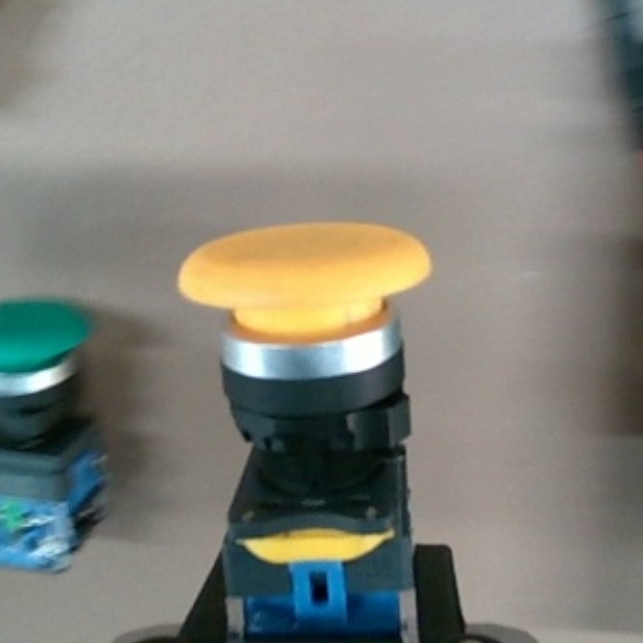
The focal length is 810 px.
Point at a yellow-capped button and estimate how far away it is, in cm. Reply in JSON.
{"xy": [294, 281], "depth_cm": 11.2}
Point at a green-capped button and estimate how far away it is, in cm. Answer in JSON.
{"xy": [13, 338], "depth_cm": 23.0}
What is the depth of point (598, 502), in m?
0.257
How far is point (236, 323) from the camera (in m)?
0.120
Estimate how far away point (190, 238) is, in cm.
24.4
